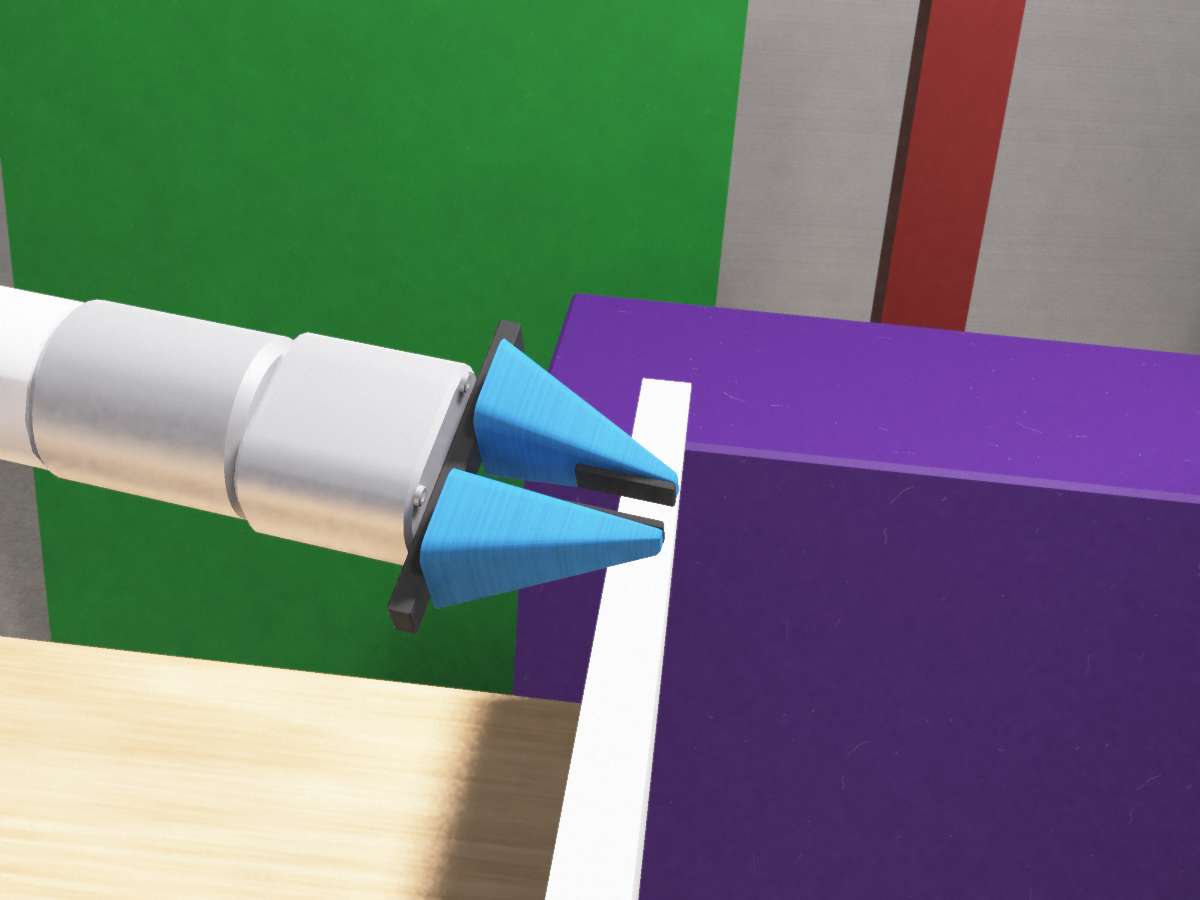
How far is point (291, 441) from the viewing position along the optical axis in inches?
14.81

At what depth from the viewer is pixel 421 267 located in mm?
1406

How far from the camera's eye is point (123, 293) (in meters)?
1.45

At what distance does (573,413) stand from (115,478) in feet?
0.39

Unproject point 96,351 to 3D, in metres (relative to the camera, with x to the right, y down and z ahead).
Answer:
(-0.126, -0.025, 0.388)

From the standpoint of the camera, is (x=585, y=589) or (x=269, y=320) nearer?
(x=585, y=589)

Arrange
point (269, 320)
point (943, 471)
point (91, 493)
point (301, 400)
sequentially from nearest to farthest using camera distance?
1. point (301, 400)
2. point (943, 471)
3. point (269, 320)
4. point (91, 493)

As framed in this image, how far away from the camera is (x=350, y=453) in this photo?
373 millimetres

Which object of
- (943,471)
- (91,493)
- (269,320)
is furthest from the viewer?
(91,493)

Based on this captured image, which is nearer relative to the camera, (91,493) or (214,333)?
(214,333)

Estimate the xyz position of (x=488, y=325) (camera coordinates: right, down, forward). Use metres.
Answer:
(-0.103, -0.115, 1.424)

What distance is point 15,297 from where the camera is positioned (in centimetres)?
40.6

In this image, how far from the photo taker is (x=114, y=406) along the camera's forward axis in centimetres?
38.3

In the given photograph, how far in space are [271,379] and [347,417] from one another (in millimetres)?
24

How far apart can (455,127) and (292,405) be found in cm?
100.2

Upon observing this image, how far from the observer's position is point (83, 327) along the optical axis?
0.39 meters

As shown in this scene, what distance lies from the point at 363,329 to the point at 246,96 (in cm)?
23.3

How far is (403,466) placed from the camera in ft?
1.22

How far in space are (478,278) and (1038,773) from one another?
0.65m

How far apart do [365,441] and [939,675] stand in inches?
29.91

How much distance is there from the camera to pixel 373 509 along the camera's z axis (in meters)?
0.37

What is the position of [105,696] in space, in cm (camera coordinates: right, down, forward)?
(-21.8, 10.8, 68.1)
